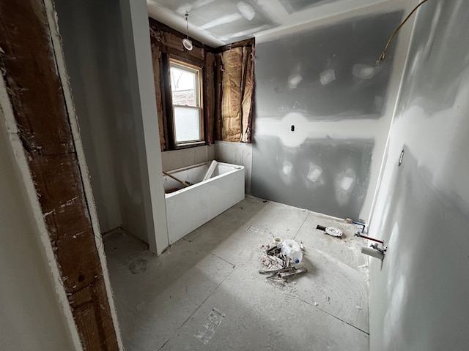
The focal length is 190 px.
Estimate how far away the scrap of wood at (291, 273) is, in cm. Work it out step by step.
Edge pixels: (279, 277), (307, 270)
Real span ≈ 26.5 cm
Span in pixels = √((307 − 279)² + (277 − 270)²) = 29 px
Depth = focal length × real span ÷ span in pixels = 190 × 26.5 ÷ 29 = 173.6 cm
